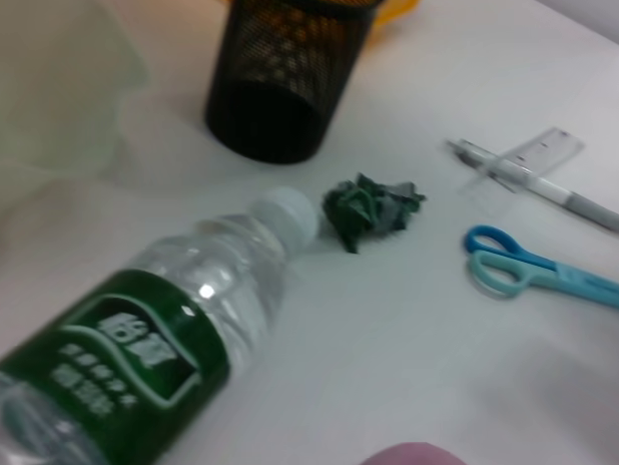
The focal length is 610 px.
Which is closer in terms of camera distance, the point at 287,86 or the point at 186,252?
the point at 186,252

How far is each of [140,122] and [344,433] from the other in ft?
0.696

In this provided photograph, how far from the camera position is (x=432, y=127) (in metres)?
0.462

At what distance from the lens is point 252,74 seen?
1.096 ft

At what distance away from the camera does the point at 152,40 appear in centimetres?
42.5

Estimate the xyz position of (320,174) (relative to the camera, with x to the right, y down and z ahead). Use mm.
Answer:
(6, -36, 377)

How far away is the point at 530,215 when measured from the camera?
41.8cm

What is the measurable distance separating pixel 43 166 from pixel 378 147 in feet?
0.706

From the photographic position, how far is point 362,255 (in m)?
0.337

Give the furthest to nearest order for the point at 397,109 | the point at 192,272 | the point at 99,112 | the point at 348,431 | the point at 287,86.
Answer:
1. the point at 397,109
2. the point at 287,86
3. the point at 99,112
4. the point at 348,431
5. the point at 192,272

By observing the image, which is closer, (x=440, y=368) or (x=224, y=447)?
(x=224, y=447)

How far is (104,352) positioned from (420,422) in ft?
0.504

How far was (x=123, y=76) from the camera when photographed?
0.299 metres

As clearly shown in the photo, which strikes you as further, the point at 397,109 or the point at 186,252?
the point at 397,109

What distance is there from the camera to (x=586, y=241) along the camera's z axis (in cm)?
41.8

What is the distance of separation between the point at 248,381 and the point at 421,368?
3.40 inches

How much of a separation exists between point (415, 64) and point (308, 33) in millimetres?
238

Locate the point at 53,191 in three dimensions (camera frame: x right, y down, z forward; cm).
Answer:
(-12.5, -2.0, 29.8)

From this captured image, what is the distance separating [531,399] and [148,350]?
0.203 meters

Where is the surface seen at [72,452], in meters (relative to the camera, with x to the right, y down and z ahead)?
(-0.061, 0.057, 0.158)

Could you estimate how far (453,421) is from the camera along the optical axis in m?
0.278

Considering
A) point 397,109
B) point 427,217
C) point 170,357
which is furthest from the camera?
point 397,109

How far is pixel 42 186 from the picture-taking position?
298 mm
